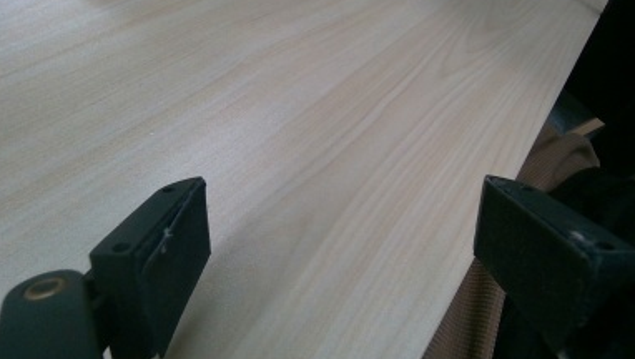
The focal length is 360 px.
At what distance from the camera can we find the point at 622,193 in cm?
28.9

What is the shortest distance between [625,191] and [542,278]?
0.961 feet

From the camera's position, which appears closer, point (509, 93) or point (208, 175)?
point (208, 175)

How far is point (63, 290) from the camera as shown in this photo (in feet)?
0.196

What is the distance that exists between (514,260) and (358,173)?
9.5 centimetres

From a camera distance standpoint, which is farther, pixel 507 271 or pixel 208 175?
pixel 208 175

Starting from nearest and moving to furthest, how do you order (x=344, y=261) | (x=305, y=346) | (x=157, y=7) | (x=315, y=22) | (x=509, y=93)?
(x=305, y=346) → (x=344, y=261) → (x=157, y=7) → (x=315, y=22) → (x=509, y=93)

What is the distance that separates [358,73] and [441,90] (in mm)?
57

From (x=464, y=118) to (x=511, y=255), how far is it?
0.150 m

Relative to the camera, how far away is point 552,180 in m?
0.310

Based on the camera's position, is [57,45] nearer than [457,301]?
Yes

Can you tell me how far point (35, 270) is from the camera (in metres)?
0.111

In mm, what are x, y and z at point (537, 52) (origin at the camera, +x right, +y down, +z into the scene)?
(174, -101, 287)

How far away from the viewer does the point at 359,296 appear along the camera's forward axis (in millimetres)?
146

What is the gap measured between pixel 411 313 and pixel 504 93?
17.1 cm

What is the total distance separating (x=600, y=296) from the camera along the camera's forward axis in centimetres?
6.4

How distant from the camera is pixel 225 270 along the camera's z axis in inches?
5.19

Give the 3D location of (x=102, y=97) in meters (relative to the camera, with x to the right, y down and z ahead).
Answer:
(-0.088, -0.034, 0.143)

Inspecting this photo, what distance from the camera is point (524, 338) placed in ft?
0.722

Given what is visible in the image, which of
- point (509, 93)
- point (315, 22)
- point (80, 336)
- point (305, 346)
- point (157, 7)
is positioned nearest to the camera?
point (80, 336)

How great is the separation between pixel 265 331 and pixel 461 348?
0.148 metres

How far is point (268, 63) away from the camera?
7.17 inches

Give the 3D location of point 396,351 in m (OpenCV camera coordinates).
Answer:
(0.031, 0.067, 0.142)
